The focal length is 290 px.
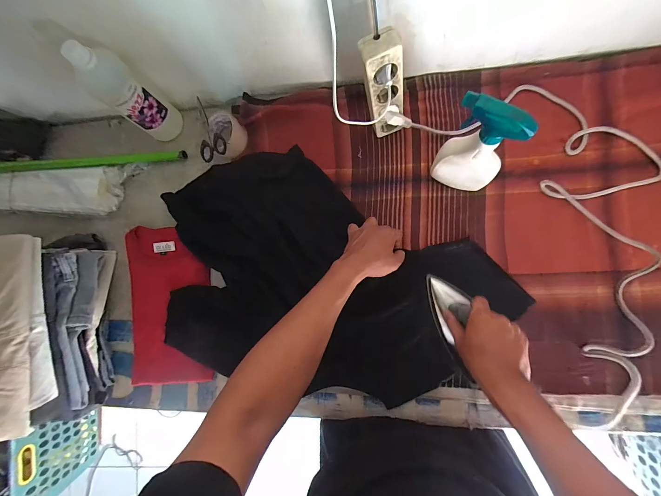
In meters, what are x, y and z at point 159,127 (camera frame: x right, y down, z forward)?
(-0.378, -0.267, 0.635)

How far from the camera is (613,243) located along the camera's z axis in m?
0.504

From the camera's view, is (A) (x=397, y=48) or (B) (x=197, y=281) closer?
(A) (x=397, y=48)

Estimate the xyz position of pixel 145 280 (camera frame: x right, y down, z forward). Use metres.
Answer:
(-0.404, 0.071, 0.627)

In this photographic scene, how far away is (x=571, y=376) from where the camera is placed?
490 mm

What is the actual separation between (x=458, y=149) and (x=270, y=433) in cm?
46.7

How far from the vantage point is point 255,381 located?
0.330 metres

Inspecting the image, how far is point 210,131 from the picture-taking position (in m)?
0.614

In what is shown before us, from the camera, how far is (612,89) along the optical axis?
518mm

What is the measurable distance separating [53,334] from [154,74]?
53.1cm

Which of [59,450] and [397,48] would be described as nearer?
[397,48]

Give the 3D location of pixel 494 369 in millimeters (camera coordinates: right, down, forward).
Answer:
(225, 167, 391)

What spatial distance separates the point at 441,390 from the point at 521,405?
18.4 cm

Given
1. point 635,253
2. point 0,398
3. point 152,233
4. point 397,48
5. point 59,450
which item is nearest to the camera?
point 397,48

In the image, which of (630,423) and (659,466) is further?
(659,466)

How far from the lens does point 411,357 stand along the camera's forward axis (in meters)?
0.544

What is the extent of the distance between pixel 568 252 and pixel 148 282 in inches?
32.85

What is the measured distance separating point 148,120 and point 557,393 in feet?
3.025

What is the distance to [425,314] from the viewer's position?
1.787ft

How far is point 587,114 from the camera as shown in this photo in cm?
53.9

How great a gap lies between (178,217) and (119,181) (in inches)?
7.63

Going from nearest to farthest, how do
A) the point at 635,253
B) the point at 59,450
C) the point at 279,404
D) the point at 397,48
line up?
the point at 279,404
the point at 397,48
the point at 635,253
the point at 59,450

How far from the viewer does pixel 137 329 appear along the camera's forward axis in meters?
0.612
